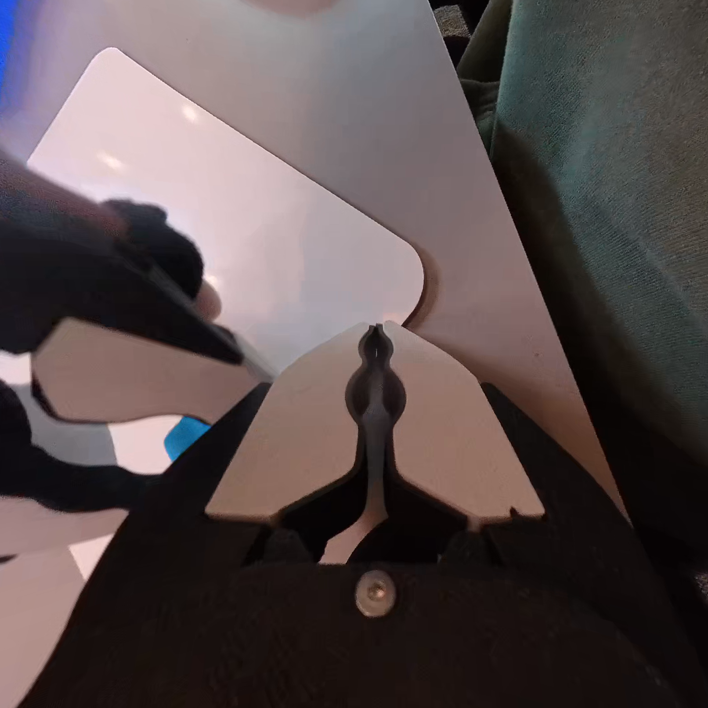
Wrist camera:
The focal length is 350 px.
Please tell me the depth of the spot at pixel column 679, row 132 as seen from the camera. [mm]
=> 79
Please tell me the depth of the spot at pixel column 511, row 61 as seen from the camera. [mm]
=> 132
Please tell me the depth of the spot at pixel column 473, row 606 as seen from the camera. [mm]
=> 48
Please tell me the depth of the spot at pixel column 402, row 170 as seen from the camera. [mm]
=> 157
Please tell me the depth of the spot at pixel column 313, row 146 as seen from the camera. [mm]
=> 179
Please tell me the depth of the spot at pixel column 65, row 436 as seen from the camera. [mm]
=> 127
